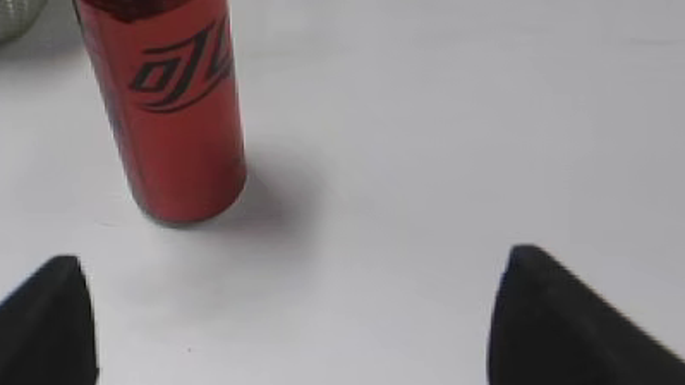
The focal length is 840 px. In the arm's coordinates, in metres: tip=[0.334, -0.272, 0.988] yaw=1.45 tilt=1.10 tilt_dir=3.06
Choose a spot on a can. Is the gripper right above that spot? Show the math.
Can: at (165, 79)
Spot straight below the gripper: below the picture
Error right in the picture ≈ -0.054 m
Error up in the picture ≈ 0.160 m
Picture right, in the arm's axes = (cos(yaw), sin(yaw)) = (cos(1.45), sin(1.45)) = (0.121, 0.993)
Picture up, in the arm's axes = (-sin(yaw), cos(yaw)) = (-0.993, 0.121)
Move = error right · picture right + error up · picture up = -0.054 · (0.121, 0.993) + 0.160 · (-0.993, 0.121) = (-0.165, -0.034) m
Goal = tip + move = (0.334, -0.272) + (-0.165, -0.034) = (0.169, -0.306) m
Length of the move = √((-0.165)² + (-0.034)²) = 0.168 m
Lined up (within 0.02 m)? 0.168 ≥ 0.02, so no
